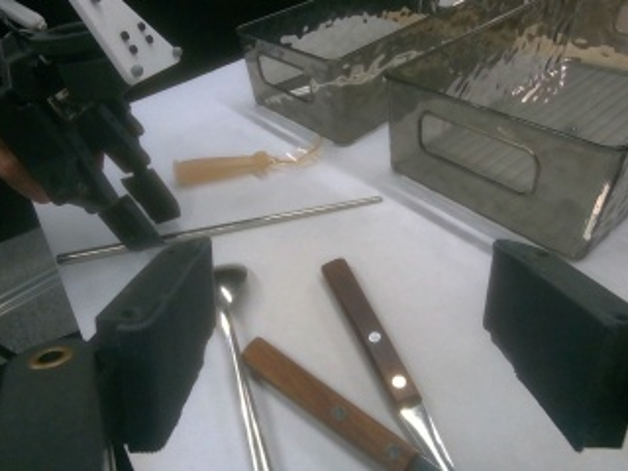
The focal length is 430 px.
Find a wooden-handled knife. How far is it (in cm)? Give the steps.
Location: (338, 415)
Endpoints: (328, 427), (346, 401)
Size in pixels = sqrt((346 - 328)**2 + (427 - 401)**2) = 32 px
Real size ~ 1.3 cm
Depth = focal length * real size / size in pixels = 430 * 1.3 / 32 = 17.5 cm
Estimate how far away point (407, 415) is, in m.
0.189
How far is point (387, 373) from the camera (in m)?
0.202
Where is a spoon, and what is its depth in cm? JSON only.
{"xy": [230, 273], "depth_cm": 26.6}
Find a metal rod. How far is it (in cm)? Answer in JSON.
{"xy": [99, 252], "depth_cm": 31.1}
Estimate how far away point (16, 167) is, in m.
0.241
